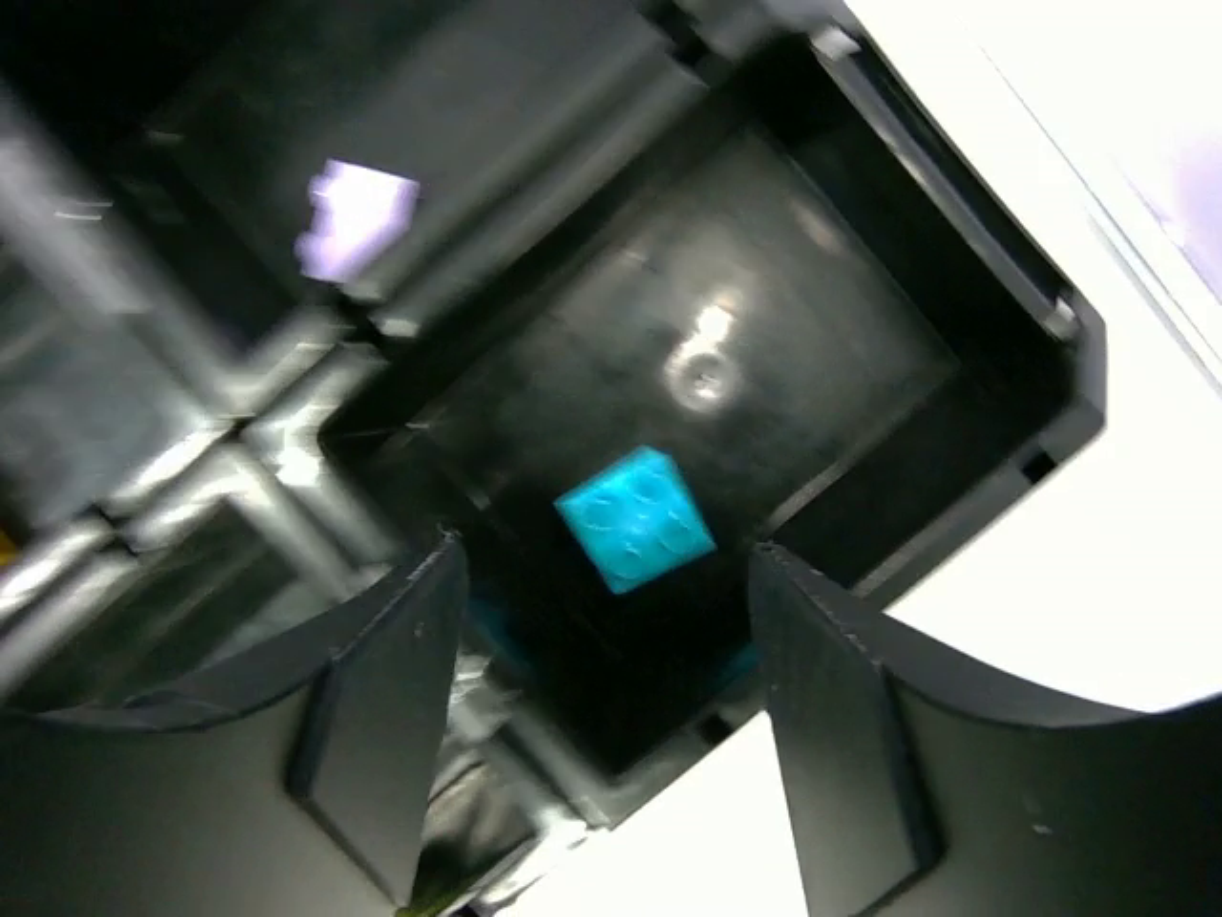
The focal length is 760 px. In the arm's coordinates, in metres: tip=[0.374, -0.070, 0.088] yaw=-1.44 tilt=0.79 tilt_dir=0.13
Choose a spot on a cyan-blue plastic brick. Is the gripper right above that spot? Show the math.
Cyan-blue plastic brick: pixel (636, 518)
Spot straight below the gripper: (609, 513)
Offset right in the image ≈ 0.007 m
Offset up in the image ≈ -0.001 m
Image right, in the arm's axes = (cos(yaw), sin(yaw)) = (cos(-1.44), sin(-1.44)) = (0.130, -0.991)
Image up, in the arm's axes = (-sin(yaw), cos(yaw)) = (0.991, 0.130)
Move = offset right × image right + offset up × image up = 0.007 × (0.130, -0.991) + (-0.001) × (0.991, 0.130) = (0.000, -0.007) m
New position = tip + move = (0.374, -0.070) + (0.000, -0.007) = (0.374, -0.077) m
Length of the move = √(0.000² + (-0.007)²) = 0.007 m
Lined up (within 0.02 m)? 0.007 < 0.02, so yes
